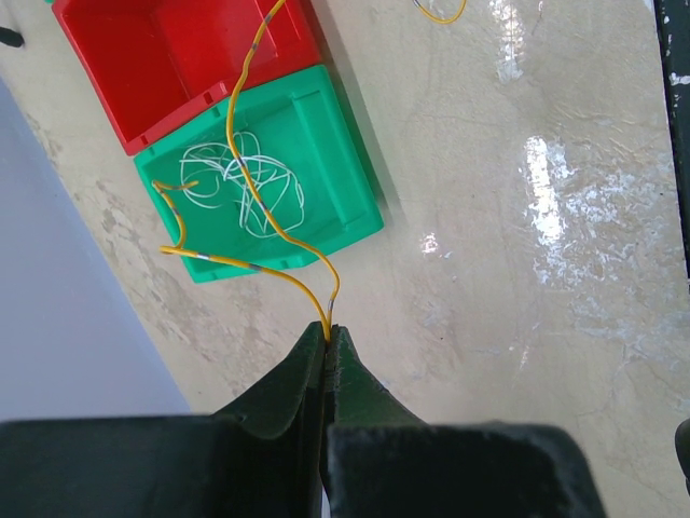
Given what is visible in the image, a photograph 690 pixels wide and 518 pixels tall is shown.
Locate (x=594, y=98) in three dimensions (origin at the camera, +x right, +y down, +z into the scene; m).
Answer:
(0.133, -0.090, 0.228)

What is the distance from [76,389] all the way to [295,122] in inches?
22.38

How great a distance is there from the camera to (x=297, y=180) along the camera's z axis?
1.106ft

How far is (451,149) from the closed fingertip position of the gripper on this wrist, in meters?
0.184

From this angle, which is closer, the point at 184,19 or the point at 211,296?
the point at 184,19

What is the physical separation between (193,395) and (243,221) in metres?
0.422

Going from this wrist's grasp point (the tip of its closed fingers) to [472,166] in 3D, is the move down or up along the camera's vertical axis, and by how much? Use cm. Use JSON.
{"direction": "up", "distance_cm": 8.8}

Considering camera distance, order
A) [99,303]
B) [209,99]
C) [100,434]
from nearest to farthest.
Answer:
1. [100,434]
2. [209,99]
3. [99,303]

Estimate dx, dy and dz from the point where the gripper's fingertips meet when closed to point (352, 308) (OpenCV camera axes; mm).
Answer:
(8, 19, 253)

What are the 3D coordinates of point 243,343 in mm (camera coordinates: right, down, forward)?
(-139, 104, 536)

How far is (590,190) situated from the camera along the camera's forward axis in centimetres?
24.9

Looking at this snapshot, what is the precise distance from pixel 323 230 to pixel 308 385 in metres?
0.244

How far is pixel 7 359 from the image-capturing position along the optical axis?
0.576 m

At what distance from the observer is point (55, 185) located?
617mm

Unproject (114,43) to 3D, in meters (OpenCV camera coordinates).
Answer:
(-0.193, -0.178, 0.338)

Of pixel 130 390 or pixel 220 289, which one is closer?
pixel 220 289

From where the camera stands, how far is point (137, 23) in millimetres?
353

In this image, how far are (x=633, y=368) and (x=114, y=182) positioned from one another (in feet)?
1.892

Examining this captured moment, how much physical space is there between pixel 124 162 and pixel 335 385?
0.507 metres

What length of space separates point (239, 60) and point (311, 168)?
103mm

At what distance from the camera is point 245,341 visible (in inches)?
20.91

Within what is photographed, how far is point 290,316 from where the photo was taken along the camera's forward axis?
0.459 meters

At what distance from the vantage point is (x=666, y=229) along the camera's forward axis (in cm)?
23.7

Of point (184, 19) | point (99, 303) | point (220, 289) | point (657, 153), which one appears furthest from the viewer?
point (99, 303)

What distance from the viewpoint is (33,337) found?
600 millimetres

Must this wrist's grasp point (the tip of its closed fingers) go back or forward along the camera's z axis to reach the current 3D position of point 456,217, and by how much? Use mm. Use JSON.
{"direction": "forward", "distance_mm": 155}

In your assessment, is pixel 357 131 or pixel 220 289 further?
pixel 220 289
